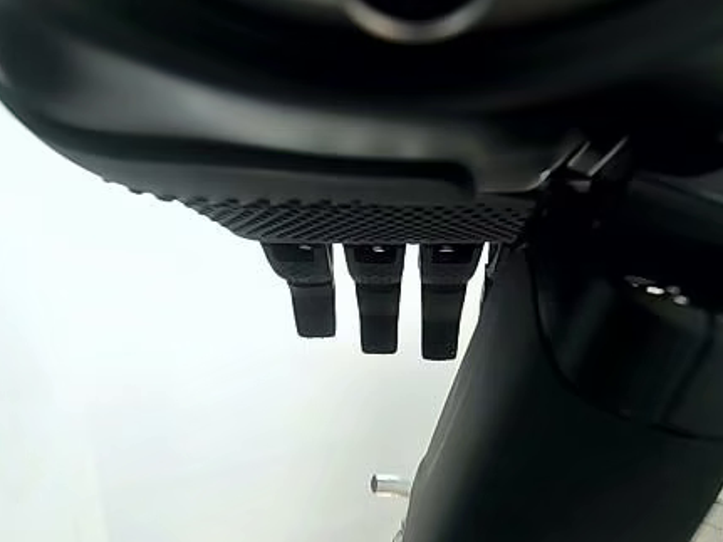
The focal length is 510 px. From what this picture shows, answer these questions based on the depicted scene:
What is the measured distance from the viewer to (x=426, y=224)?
81mm

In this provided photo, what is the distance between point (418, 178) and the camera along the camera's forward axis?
0.202 feet

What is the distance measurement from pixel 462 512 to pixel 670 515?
1.02 inches

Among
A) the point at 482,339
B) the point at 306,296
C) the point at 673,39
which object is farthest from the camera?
the point at 306,296

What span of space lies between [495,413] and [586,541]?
0.021m

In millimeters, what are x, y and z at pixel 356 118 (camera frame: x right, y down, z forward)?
(0, -16, 56)

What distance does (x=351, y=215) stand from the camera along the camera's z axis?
0.259 feet

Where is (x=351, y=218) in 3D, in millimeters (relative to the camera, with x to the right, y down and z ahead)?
(-1, -8, 82)

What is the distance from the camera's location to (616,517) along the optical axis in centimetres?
5.7

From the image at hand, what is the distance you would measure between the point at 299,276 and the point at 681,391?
0.108 m

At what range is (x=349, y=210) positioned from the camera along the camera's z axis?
0.249ft

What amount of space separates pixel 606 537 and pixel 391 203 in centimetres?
5.2

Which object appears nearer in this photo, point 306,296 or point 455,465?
point 455,465

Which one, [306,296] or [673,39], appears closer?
[673,39]

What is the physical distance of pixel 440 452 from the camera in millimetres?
73

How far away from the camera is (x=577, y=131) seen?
0.178 ft

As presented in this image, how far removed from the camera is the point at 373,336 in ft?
0.587

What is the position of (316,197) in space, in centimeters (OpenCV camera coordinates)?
(-0.6, -1.0, 7.2)

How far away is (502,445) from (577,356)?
0.050ft

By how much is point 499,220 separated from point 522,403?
0.096 ft

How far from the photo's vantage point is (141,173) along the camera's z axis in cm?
6.6

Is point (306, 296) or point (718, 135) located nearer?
point (718, 135)

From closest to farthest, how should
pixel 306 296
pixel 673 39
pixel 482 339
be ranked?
pixel 673 39 → pixel 482 339 → pixel 306 296
